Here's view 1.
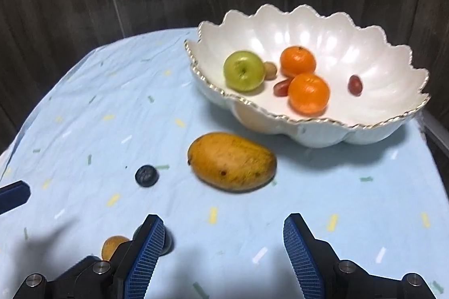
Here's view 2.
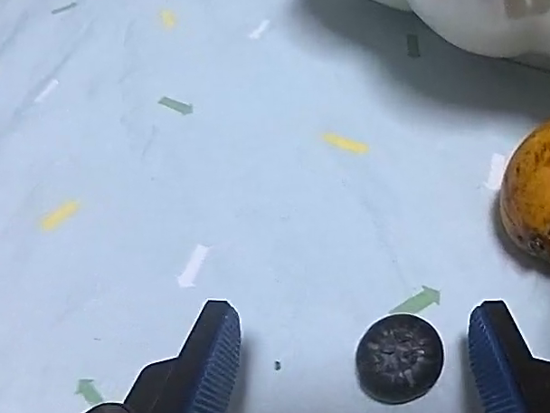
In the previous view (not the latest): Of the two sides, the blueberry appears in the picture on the left.
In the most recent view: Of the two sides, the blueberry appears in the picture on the right.
